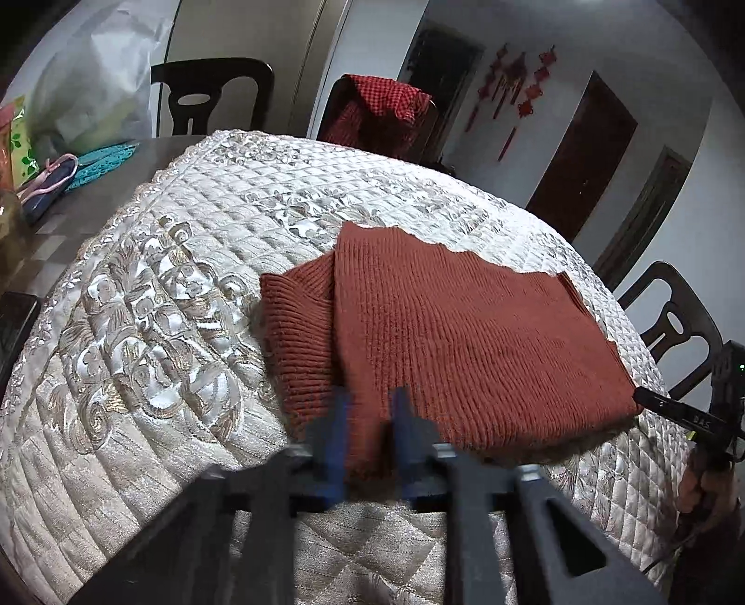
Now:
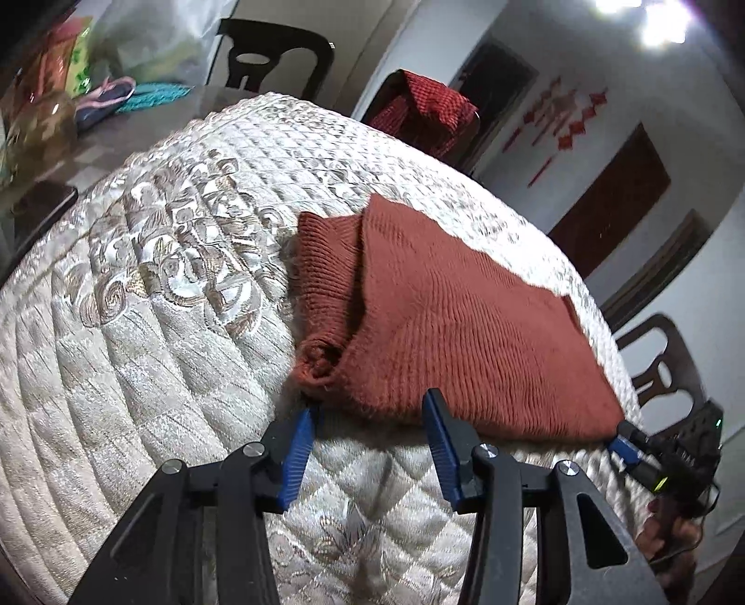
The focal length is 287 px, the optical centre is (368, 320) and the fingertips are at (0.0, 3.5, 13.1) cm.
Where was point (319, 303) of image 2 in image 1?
[298, 386]
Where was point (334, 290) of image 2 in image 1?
[311, 365]
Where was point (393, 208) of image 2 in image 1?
[365, 234]
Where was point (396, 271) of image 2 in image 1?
[376, 311]
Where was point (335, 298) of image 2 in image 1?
[314, 374]
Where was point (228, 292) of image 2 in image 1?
[204, 391]
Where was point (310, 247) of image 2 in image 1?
[277, 317]
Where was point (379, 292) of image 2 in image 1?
[359, 344]
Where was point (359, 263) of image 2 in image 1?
[333, 320]
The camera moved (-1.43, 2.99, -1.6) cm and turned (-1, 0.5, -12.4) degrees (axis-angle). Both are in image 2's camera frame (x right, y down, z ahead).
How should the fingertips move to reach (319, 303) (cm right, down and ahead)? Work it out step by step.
Same point in image 1: (298, 386)
Lens distortion: small
With the camera's turn undone = (298, 386) rotated by (1, -0.5, 12.4) degrees = (284, 364)
Disparity in y = 364 - 303 = 61 px
Pixels from centre = 364 - 320 = 44 px
Depth = (focal length * move down - pixels from centre * move ahead) / disparity = (287 * 2.99 - 44 * (-1.6)) / 61 = (858.13 - (-70.4)) / 61 = 928.53 / 61 = 15.2 cm
Right of the camera = (x - centre x) * depth / focal length = (319 - 368) * 15.2 / 287 = -2.6 cm
Down from the camera = (y - centre y) * depth / focal length = (303 - 320) * 15.2 / 287 = -0.9 cm
From the fingertips = (right, down, depth) - fingertips = (-2.6, -0.9, 15.2) - (0.0, 3.5, 13.1) = (-2.6, -4.4, 2.1) cm
Would the fingertips close on that exact spot? no
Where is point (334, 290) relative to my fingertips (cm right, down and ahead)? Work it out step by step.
Same point in image 1: (311, 365)
Lens distortion: small
With the camera's turn undone = (311, 365) rotated by (1, -0.5, 12.4) degrees = (301, 346)
Disparity in y = 346 - 290 = 56 px
Pixels from centre = 346 - 320 = 26 px
Depth = (focal length * move down - pixels from centre * move ahead) / disparity = (287 * 2.99 - 26 * (-1.6)) / 56 = (858.13 - (-41.6)) / 56 = 899.73 / 56 = 16.1 cm
Right of the camera = (x - centre x) * depth / focal length = (334 - 368) * 16.1 / 287 = -1.9 cm
Down from the camera = (y - centre y) * depth / focal length = (290 - 320) * 16.1 / 287 = -1.7 cm
From the fingertips = (right, down, depth) - fingertips = (-1.9, -1.7, 16.1) - (0.0, 3.5, 13.1) = (-1.9, -5.2, 3.0) cm
Would the fingertips close on that exact spot? no
